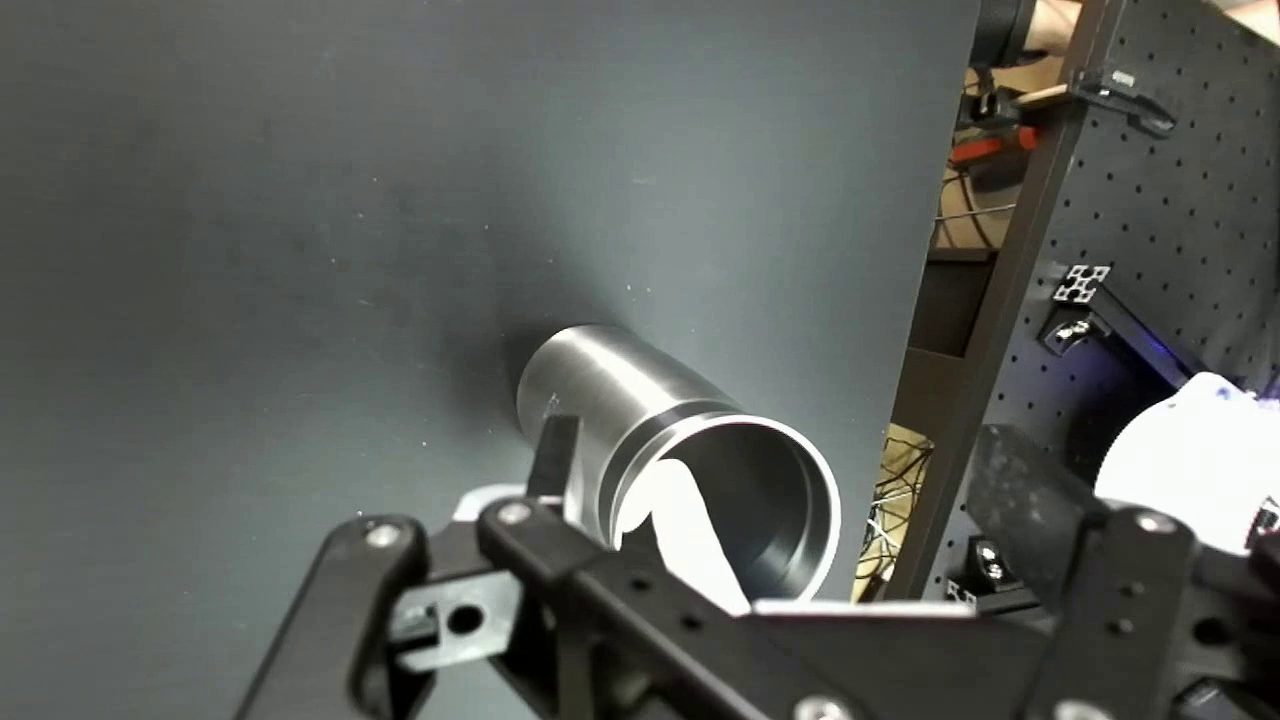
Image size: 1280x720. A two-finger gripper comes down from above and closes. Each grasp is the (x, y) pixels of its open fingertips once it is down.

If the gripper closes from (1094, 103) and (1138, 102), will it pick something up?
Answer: No

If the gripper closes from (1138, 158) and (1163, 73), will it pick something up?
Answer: Yes

